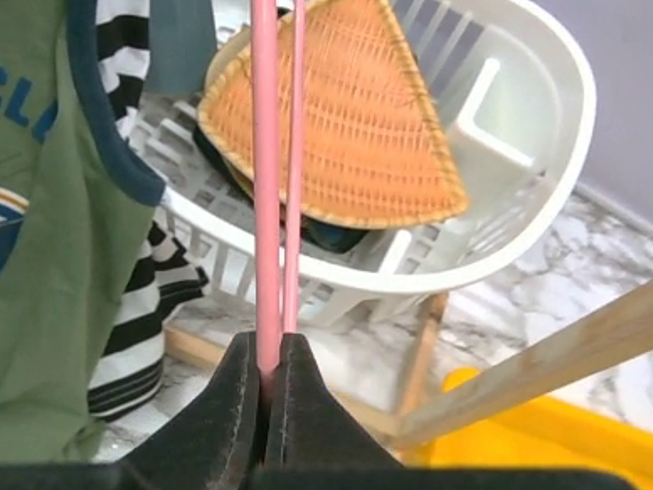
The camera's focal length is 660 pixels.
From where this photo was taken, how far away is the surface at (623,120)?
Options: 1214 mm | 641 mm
641 mm
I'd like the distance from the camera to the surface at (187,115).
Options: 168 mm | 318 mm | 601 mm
601 mm
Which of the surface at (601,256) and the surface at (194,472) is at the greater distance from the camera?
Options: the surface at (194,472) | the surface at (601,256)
the surface at (601,256)
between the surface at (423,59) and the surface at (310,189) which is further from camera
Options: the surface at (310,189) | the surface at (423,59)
the surface at (423,59)
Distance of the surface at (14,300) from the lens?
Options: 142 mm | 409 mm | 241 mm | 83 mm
409 mm
